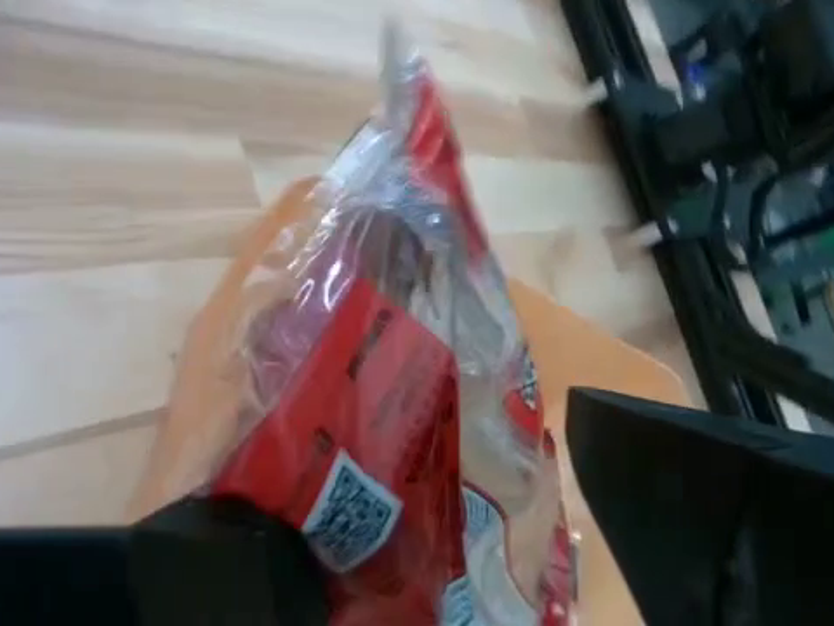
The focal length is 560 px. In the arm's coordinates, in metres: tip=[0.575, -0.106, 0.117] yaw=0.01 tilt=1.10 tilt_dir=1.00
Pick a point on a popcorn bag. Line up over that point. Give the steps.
Popcorn bag: at (357, 390)
Going straight down, the gripper lands at: (183, 494)
Gap right in the image ~ -0.029 m (as if seen from straight overhead; perspective puts the point's pixel right of the landing spot)
Gap up in the image ~ -0.003 m
Image right, in the arm's axes = (cos(yaw), sin(yaw)) = (cos(0.01), sin(0.01)) = (1.000, 0.010)
Image up, in the arm's axes = (-sin(yaw), cos(yaw)) = (-0.010, 1.000)
Move = gap right * image right + gap up * image up = -0.029 * (1.000, 0.010) + (-0.003) * (-0.010, 1.000) = (-0.029, -0.003) m
Goal = tip + move = (0.575, -0.106) + (-0.029, -0.003) = (0.546, -0.109) m
Length of the move = sqrt((-0.029)**2 + (-0.003)**2) = 0.029 m
Lined up already (within 0.02 m)? 0.029 >= 0.02, so no
